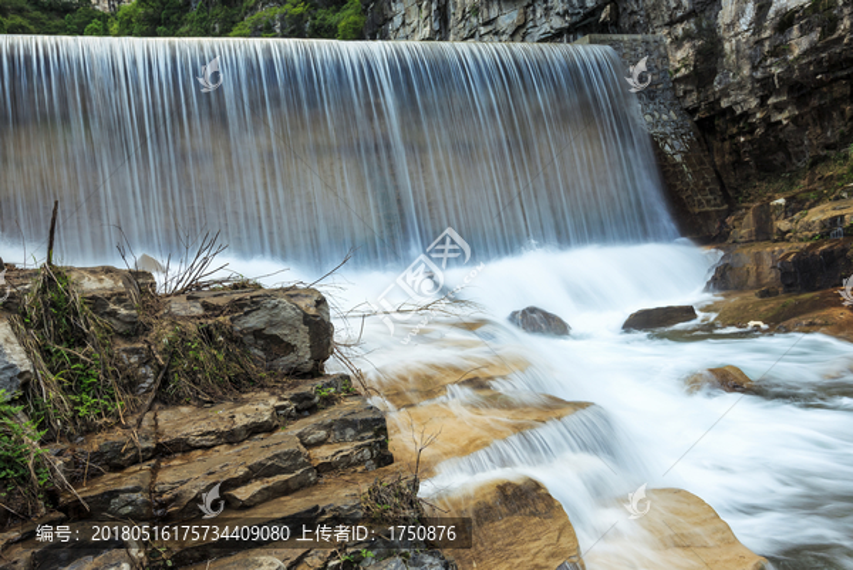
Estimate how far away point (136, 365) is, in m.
3.143
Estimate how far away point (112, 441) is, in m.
2.697
